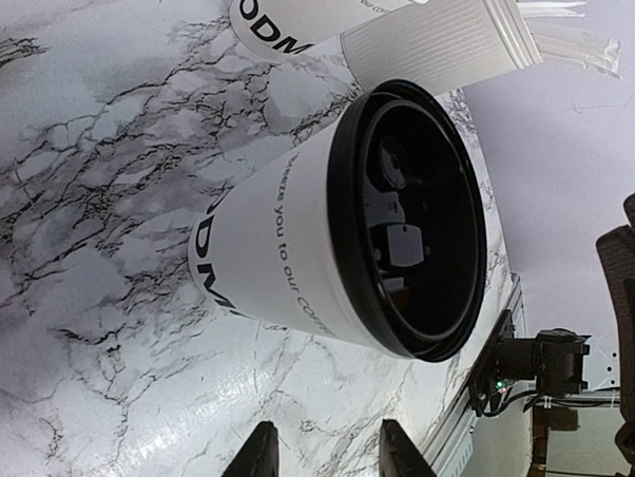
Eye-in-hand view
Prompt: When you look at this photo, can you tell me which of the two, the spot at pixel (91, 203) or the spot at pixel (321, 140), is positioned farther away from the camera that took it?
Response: The spot at pixel (91, 203).

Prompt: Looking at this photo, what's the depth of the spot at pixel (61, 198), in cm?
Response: 12.9 cm.

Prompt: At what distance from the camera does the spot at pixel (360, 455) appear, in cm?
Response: 23.8 cm.

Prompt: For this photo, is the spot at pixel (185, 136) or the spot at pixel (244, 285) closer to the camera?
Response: The spot at pixel (244, 285).

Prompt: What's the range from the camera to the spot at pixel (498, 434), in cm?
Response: 47.4 cm.

